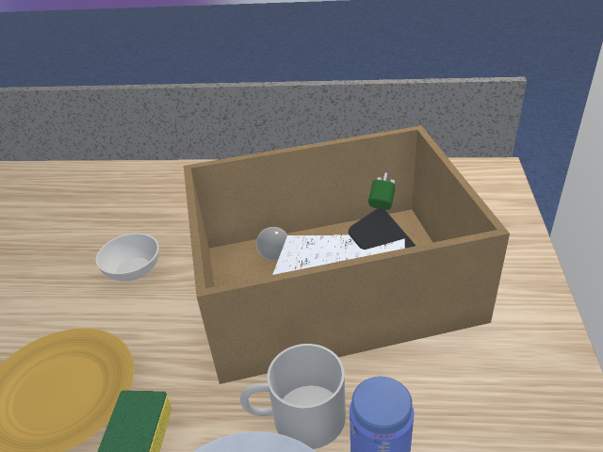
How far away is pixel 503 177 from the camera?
1105 millimetres

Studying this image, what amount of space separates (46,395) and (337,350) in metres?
0.401

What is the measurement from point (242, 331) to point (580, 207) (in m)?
0.762

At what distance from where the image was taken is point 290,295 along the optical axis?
69.5 centimetres

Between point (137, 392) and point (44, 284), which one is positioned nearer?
point (137, 392)

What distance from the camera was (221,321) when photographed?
0.697 meters

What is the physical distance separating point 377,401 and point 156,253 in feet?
1.591

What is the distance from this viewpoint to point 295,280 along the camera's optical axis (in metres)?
0.682

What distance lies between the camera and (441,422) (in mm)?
700

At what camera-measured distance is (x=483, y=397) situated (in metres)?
0.723

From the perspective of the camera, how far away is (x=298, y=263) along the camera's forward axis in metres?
0.843

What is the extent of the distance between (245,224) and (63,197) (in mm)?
429

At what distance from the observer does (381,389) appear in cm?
60.9

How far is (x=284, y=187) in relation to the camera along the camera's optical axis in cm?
94.8

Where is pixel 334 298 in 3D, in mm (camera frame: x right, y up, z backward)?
(42, -93, -716)

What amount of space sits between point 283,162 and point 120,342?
37.2 centimetres

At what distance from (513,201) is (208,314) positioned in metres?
0.642

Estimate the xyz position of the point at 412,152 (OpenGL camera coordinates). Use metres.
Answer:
(0.190, 0.127, -0.961)

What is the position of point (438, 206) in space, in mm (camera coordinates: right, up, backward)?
(222, 31, -906)
